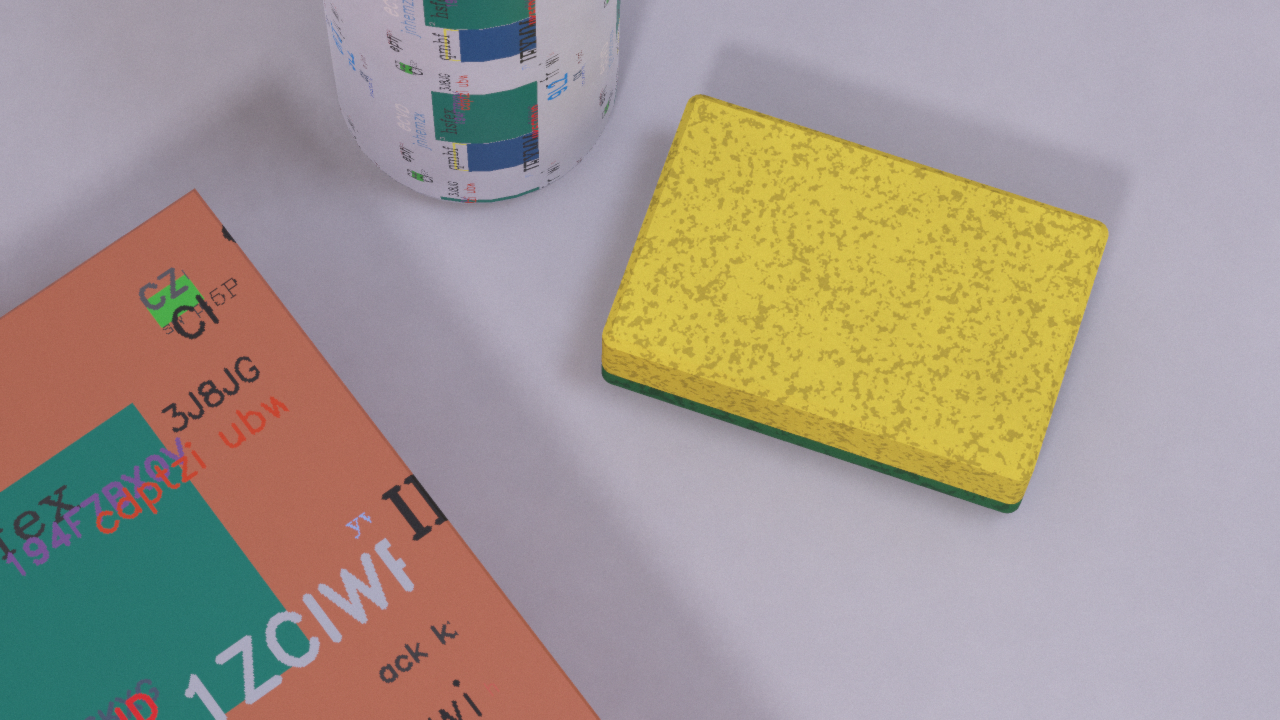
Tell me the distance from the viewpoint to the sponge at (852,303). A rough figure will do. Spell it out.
Seven hundred eighty-five millimetres
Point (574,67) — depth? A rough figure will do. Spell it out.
Seven hundred sixty-seven millimetres
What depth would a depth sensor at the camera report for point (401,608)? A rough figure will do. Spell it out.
Seven hundred thirty millimetres
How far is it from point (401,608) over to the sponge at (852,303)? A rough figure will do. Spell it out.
One hundred twenty-eight millimetres
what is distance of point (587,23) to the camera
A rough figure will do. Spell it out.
Seven hundred fifty-four millimetres
